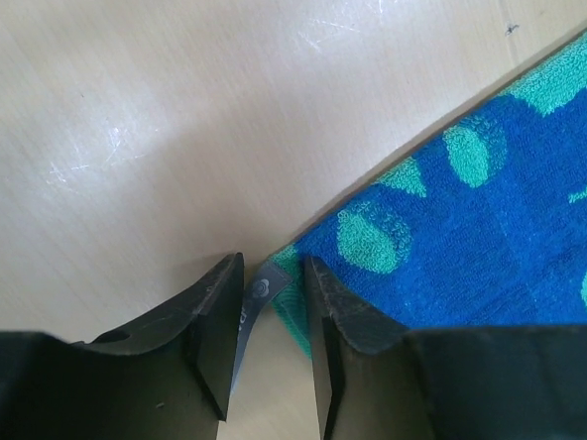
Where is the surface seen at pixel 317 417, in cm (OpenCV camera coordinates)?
(0.5, 3.9, 7.6)

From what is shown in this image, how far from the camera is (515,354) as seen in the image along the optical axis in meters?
0.033

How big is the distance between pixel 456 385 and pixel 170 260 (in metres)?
0.130

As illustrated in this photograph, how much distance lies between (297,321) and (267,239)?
0.038 m

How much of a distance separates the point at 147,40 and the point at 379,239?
11.1cm

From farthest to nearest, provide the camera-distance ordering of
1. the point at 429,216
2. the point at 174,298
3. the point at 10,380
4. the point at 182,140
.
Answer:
1. the point at 429,216
2. the point at 182,140
3. the point at 174,298
4. the point at 10,380

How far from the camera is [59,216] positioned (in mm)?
134

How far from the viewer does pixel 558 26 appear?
15.2 centimetres

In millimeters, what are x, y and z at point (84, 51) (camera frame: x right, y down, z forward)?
(-67, -54, 122)

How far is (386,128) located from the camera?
14.9 centimetres

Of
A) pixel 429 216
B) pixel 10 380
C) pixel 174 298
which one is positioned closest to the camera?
pixel 10 380

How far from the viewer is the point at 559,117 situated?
159 millimetres

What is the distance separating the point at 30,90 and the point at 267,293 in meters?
0.107

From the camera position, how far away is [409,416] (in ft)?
0.100

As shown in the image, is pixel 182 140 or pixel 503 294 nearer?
pixel 182 140

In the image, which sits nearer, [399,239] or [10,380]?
[10,380]

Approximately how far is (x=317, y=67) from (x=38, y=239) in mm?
116

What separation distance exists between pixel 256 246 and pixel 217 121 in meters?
0.049

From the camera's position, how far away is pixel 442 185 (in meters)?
0.157

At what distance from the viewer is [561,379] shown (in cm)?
3.2

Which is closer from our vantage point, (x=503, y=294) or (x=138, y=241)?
(x=138, y=241)

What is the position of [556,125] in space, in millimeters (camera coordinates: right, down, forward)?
(108, -39, 159)

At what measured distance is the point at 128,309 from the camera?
14.9cm
